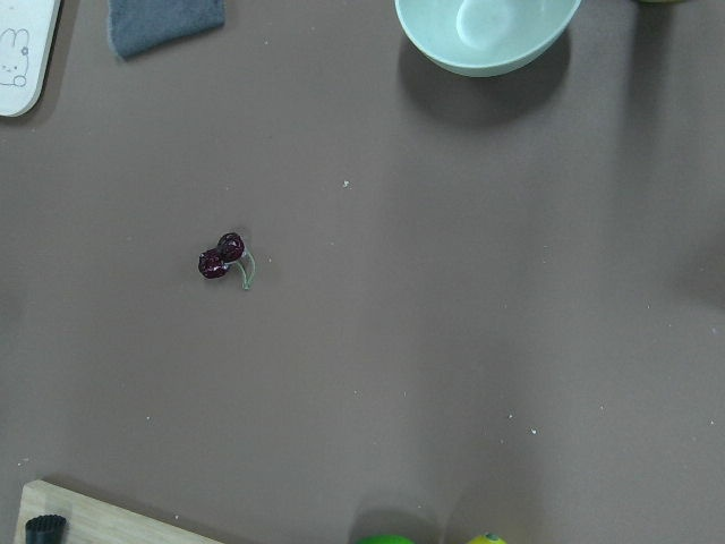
> More than 900 millimeters between the camera and pixel [596, 270]?
(1) No (2) Yes
(1) No
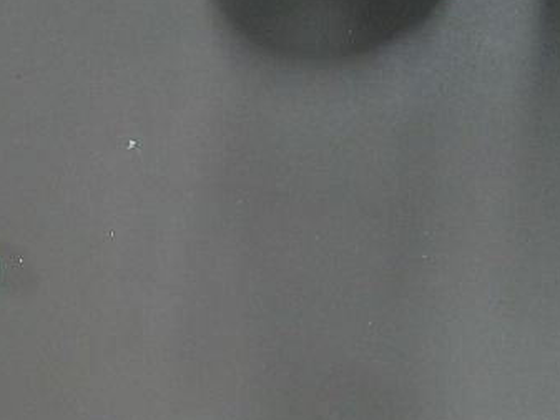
> More than 700 millimeters between the camera and pixel [462, 68]?
(1) Yes (2) No
(2) No
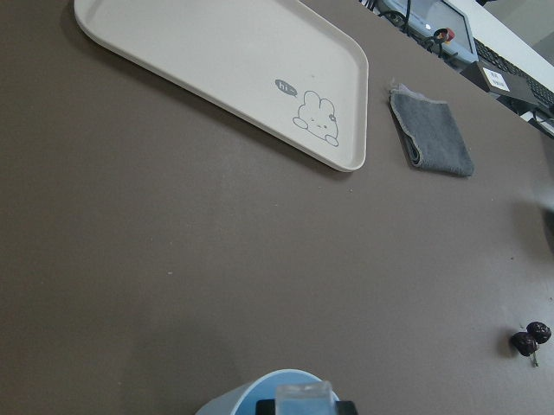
> More than 400 millimeters between the camera and pixel [359, 15]?
(1) No (2) Yes
(2) Yes
